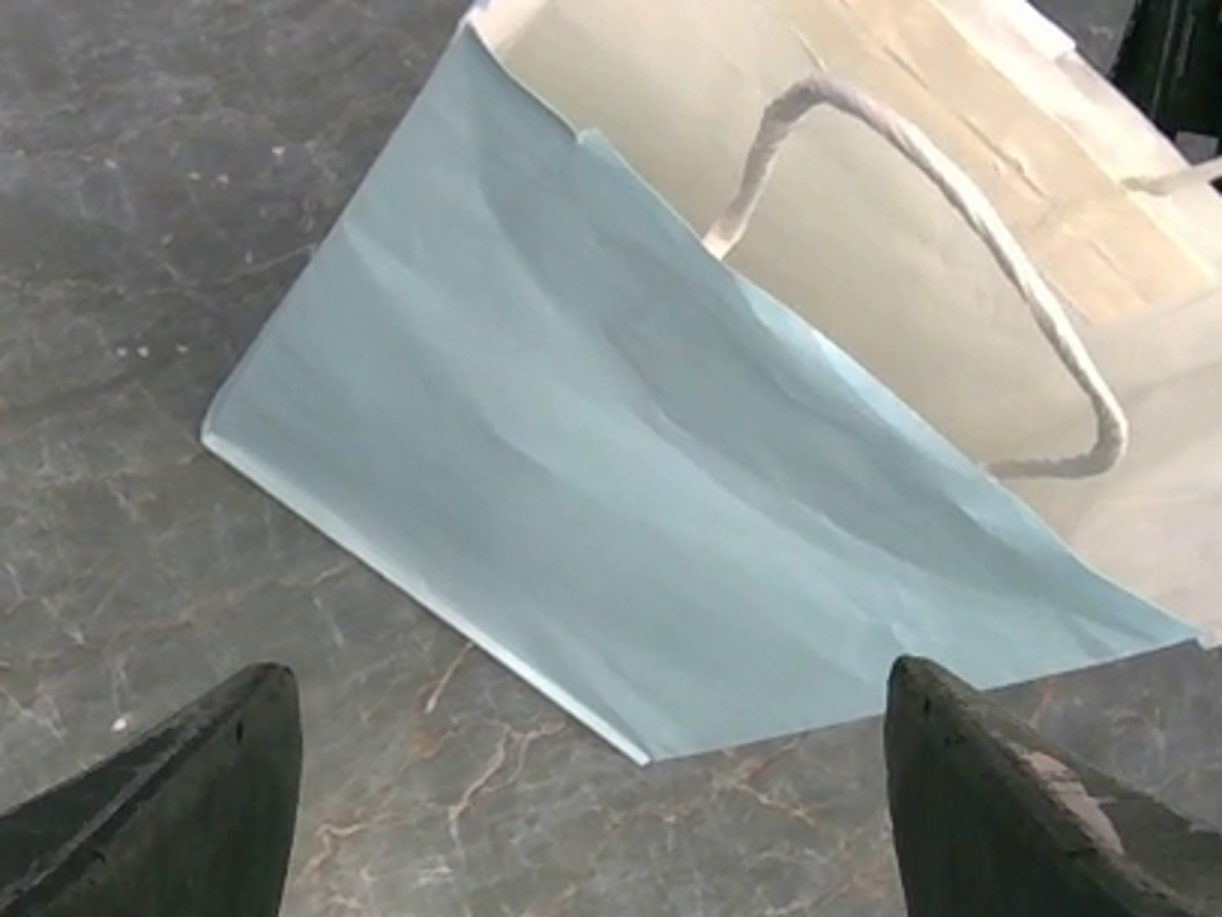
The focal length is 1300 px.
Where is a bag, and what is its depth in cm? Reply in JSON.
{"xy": [819, 454], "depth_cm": 28.8}
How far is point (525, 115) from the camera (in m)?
0.242
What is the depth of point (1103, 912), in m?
0.084
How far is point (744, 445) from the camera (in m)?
0.303
